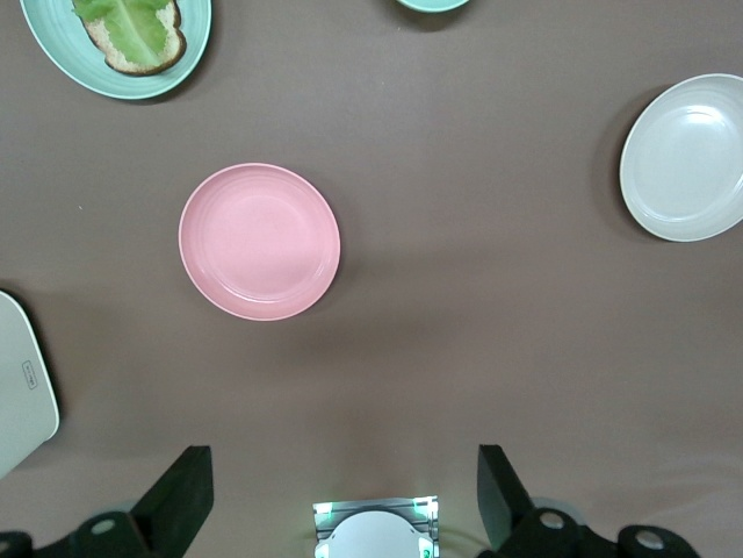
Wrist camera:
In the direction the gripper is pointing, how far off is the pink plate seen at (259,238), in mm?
419

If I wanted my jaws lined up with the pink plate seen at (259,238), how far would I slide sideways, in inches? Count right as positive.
-5.4

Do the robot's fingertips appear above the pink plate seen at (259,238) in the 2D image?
no

